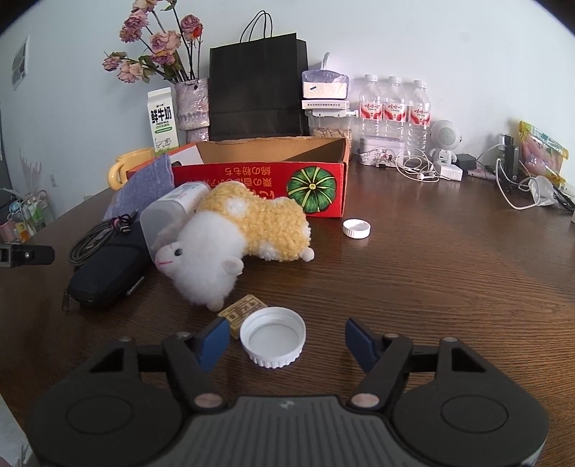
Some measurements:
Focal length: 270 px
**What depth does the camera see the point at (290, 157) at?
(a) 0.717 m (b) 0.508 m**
(b)

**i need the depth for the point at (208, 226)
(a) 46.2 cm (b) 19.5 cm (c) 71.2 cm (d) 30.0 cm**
(b)

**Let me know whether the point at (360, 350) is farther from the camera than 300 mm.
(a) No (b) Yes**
(a)

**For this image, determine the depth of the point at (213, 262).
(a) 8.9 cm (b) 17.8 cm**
(b)

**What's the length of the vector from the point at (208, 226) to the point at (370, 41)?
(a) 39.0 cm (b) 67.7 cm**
(b)

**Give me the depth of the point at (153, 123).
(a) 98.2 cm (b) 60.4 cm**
(b)

